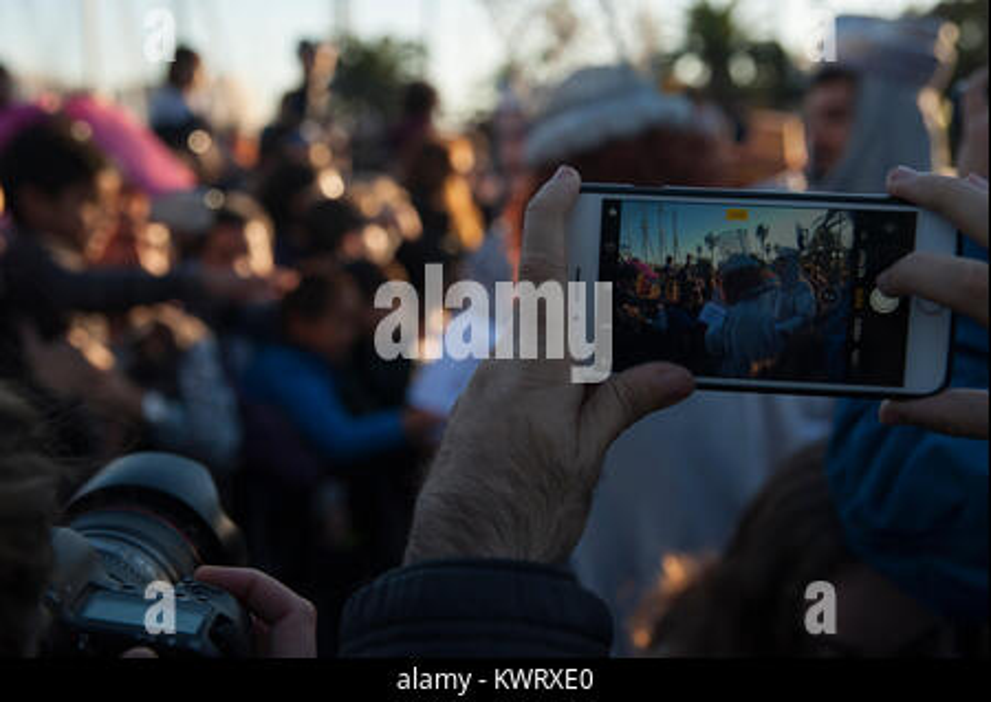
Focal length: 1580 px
<question>Before I go further, how long is the white smartphone?
[a] 73.4 cm
[b] 16.2 cm
[c] 7.6 cm
[d] 34.5 cm</question>
<answer>[b]</answer>
